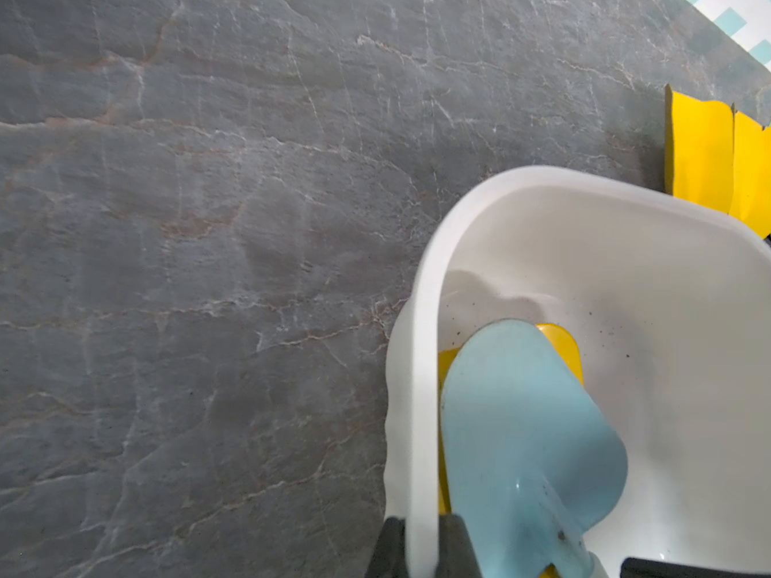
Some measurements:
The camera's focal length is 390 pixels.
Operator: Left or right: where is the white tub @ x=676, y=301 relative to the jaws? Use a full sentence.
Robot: To grasp the white tub @ x=676, y=301, the jaws have to slide right.
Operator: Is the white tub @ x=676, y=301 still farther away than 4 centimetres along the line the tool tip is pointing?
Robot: yep
